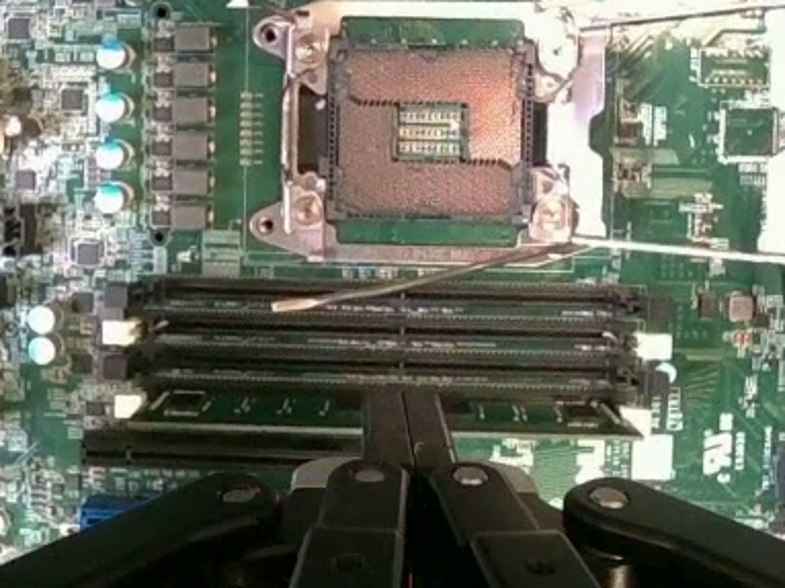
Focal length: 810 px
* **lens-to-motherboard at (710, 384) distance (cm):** 23.4
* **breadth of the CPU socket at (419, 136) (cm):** 8.6
